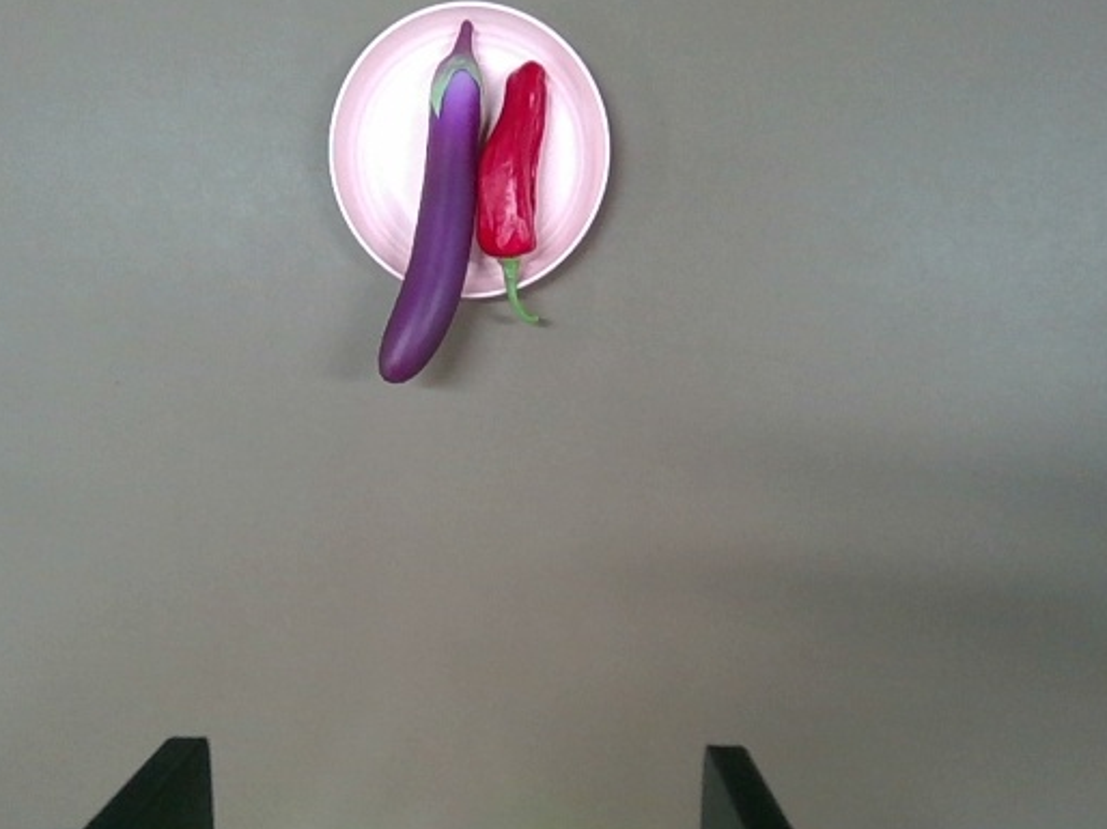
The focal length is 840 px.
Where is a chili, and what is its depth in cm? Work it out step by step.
Location: (511, 156)
Opposite edges: (506, 297), (515, 69)
Apparent size = √((515 − 506)² + (297 − 69)²) = 228 px
Actual size ≈ 15.3 cm
Distance from the camera = focal length × actual size / apparent size = 840 × 15.3 / 228 = 56.4 cm
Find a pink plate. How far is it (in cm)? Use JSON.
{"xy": [377, 147], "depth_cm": 59.9}
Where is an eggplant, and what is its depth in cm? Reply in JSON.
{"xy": [431, 220], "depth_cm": 56.1}
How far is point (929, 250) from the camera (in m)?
0.606
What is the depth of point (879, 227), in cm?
60.4
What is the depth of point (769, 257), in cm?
61.3
